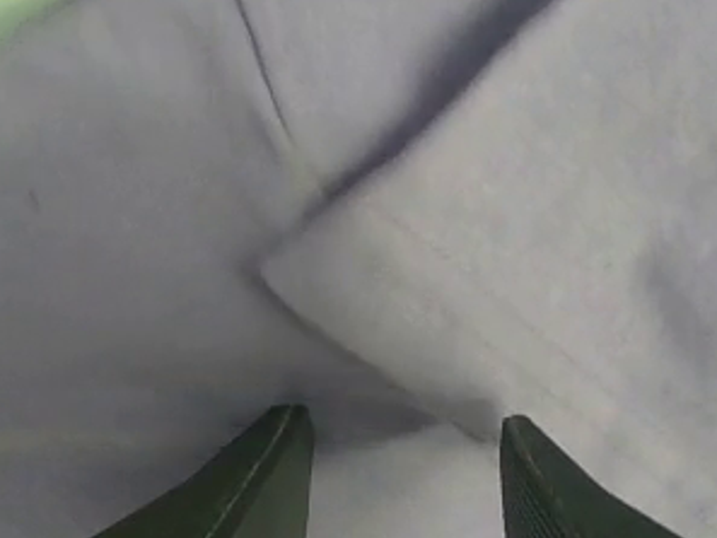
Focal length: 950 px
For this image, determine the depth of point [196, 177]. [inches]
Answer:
5.2 inches.
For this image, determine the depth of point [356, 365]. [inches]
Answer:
5.9 inches.
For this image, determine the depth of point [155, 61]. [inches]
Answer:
4.9 inches.
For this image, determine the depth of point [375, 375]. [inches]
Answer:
5.9 inches.
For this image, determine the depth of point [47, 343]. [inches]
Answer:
5.2 inches.
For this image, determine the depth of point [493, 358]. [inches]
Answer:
6.0 inches.
